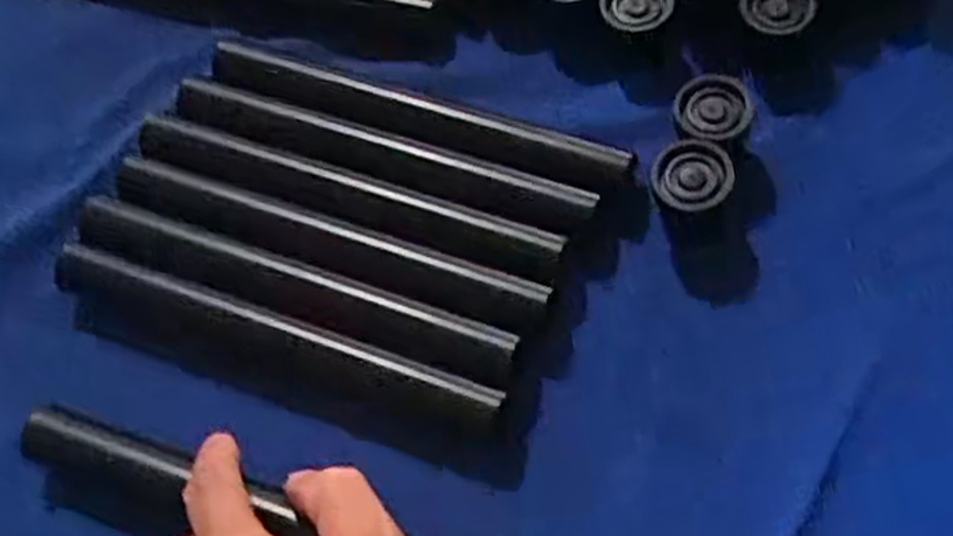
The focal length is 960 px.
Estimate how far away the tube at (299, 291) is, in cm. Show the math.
Edges: (80, 215), (513, 363)
True size ≈ 20.5 cm
Apparent size = √((513 - 80)² + (363 - 215)²) = 458 px
Distance from the camera = focal length · true size / apparent size = 960 · 20.5 / 458 = 43.0 cm
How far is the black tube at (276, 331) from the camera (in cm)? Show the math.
Edges: (56, 268), (496, 420)
True size ≈ 20.5 cm
Apparent size = √((496 - 56)² + (420 - 268)²) = 466 px
Distance from the camera = focal length · true size / apparent size = 960 · 20.5 / 466 = 42.2 cm
